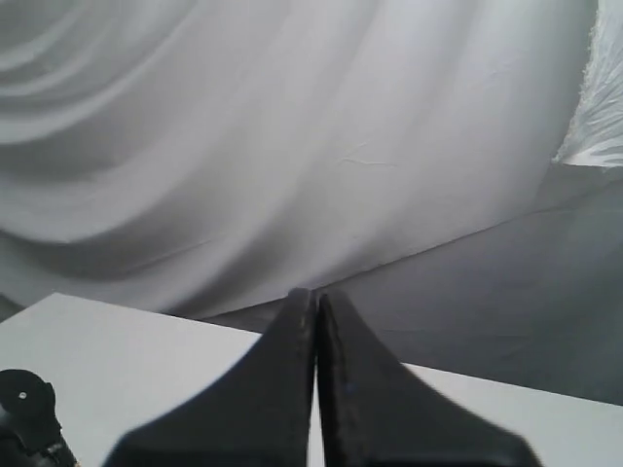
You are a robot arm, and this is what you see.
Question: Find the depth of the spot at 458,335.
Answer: Relative to the camera, the spot at 458,335 sits at a depth of 939 mm.

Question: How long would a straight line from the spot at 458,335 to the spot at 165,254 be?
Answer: A string stretched from the spot at 458,335 to the spot at 165,254 would measure 707 mm.

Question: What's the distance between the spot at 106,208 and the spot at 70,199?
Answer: The distance of the spot at 106,208 from the spot at 70,199 is about 121 mm.

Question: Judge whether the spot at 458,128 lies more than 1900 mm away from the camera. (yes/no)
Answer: no

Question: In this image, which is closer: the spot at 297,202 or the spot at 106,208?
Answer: Checking the spot at 297,202 against the spot at 106,208, the one with less depth is the spot at 297,202.

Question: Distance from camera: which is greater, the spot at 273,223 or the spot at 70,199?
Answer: Ranking the spot at 273,223 and the spot at 70,199 by depth, the farther comes out as the spot at 70,199.

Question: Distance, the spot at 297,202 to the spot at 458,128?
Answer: The direct distance between the spot at 297,202 and the spot at 458,128 works out to 340 mm.

